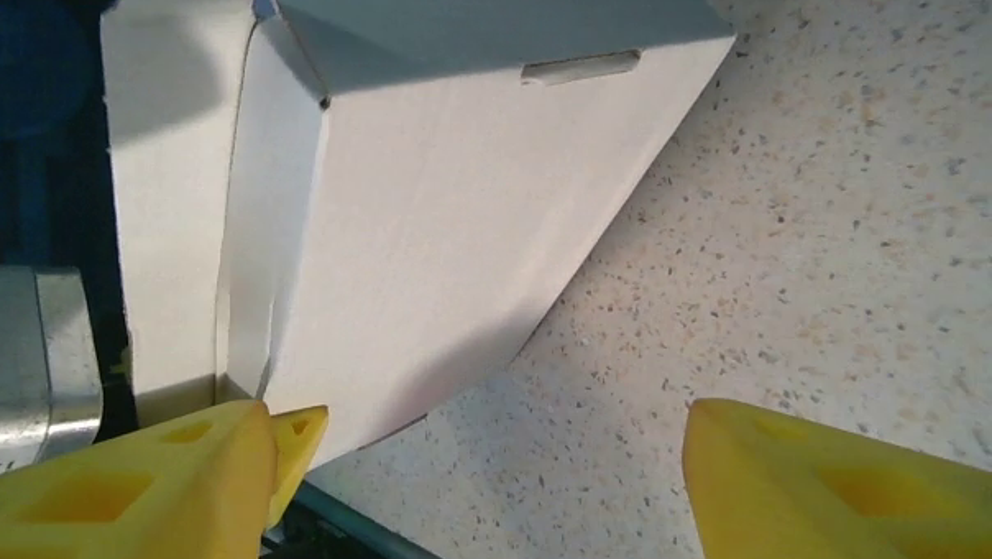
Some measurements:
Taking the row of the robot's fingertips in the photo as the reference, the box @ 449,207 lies above it.
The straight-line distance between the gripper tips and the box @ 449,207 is 3 in.
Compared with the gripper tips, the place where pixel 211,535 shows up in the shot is lower.
